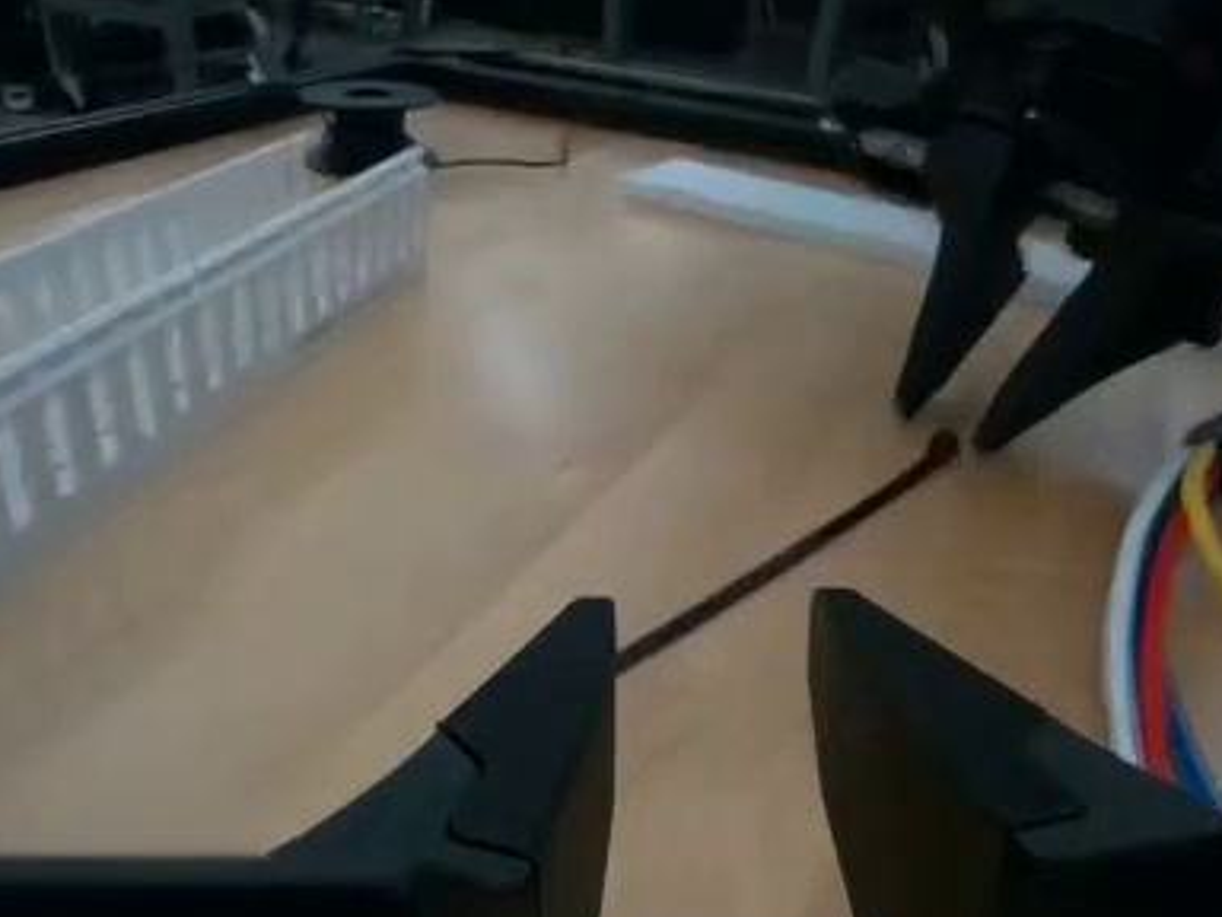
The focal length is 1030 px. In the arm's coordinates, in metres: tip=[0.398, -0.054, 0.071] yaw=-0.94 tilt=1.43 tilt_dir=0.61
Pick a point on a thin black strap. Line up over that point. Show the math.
Thin black strap: pixel (943, 447)
Where the gripper would land: below the image
Offset right in the image ≈ 0.095 m
Offset up in the image ≈ 0.179 m
Image right, in the arm's axes = (cos(yaw), sin(yaw)) = (cos(-0.94), sin(-0.94)) = (0.590, -0.808)
Image up, in the arm's axes = (-sin(yaw), cos(yaw)) = (0.808, 0.590)
Move = offset right * image right + offset up * image up = 0.095 * (0.590, -0.808) + 0.179 * (0.808, 0.590) = (0.201, 0.029) m
Goal = tip + move = (0.398, -0.054) + (0.201, 0.029) = (0.599, -0.025) m
Distance to move = sqrt(0.201^2 + 0.029^2) = 0.203 m
Lined up before the move (within 0.02 m)? 0.203 >= 0.02, so no
